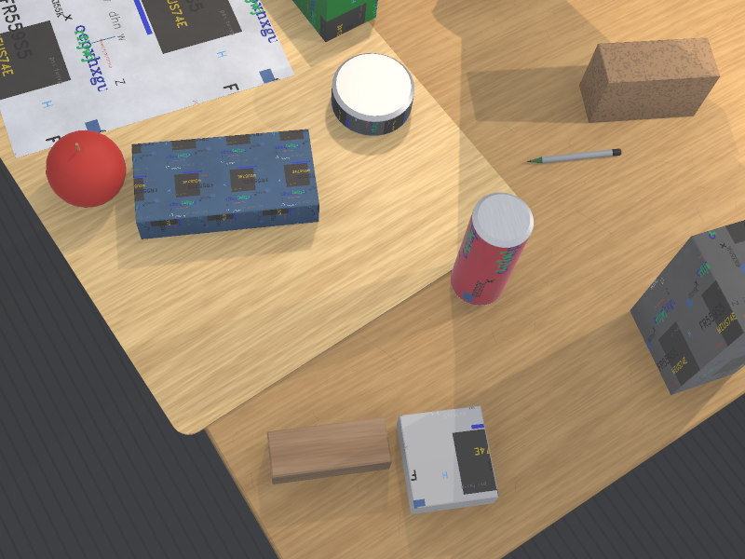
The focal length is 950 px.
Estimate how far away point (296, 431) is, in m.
0.83
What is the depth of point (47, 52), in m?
1.00
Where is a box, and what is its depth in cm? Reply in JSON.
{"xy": [446, 459], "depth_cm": 83.0}
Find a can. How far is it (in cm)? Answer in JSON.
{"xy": [491, 248], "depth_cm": 80.8}
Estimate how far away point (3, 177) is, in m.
1.84
